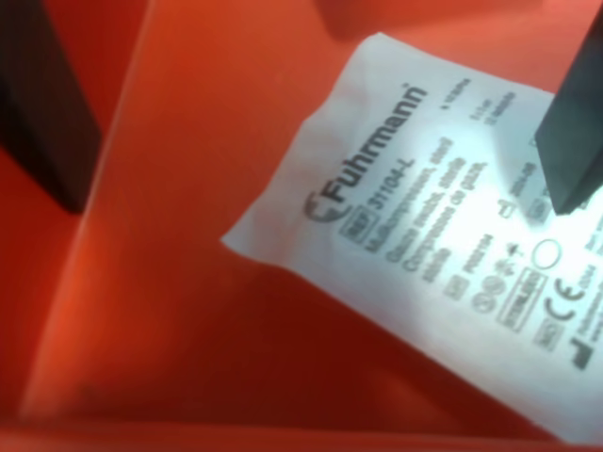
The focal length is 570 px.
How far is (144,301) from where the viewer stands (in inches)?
5.36

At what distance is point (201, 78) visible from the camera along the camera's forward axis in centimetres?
17.2

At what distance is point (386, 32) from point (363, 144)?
0.069m

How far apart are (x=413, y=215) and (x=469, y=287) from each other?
0.058ft

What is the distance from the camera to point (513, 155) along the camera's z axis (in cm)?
11.6

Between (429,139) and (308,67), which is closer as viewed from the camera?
(429,139)

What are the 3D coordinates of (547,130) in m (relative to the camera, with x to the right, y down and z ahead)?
(0.045, -0.016, 0.105)

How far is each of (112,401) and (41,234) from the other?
1.62 inches

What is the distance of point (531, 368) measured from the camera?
0.094 meters

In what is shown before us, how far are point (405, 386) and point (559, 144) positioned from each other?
5.7cm

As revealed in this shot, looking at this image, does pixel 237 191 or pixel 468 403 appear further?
pixel 237 191

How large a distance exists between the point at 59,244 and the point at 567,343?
11.2 centimetres

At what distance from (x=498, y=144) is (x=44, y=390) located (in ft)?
0.361

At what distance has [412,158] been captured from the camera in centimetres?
11.7

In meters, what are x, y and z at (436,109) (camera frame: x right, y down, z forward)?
(0.029, -0.024, 0.124)

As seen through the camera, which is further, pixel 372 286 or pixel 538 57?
pixel 538 57

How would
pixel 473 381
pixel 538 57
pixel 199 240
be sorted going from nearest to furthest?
1. pixel 473 381
2. pixel 199 240
3. pixel 538 57

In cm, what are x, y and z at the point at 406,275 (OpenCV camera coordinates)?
(1.9, 1.0, 10.4)

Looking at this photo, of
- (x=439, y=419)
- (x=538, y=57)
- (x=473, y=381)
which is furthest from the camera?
(x=538, y=57)

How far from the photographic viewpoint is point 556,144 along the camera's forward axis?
0.102 metres

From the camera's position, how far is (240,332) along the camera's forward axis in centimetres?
13.0

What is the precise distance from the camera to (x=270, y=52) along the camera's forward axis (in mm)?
175

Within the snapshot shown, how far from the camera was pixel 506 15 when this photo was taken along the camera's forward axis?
174 millimetres
